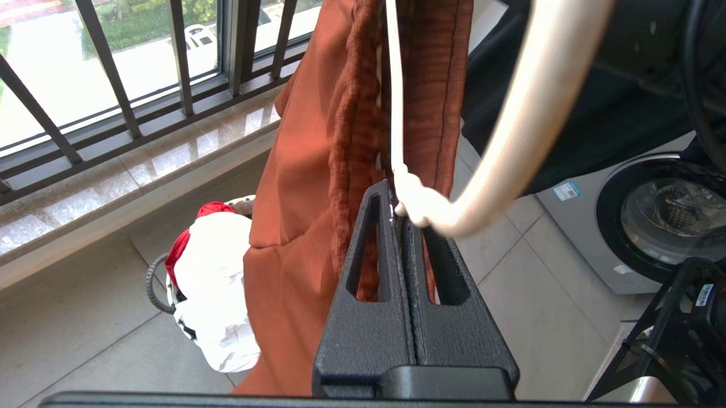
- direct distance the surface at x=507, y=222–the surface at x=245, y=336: 47 inches
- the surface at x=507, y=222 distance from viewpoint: 61 inches
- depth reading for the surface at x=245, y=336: 31 inches
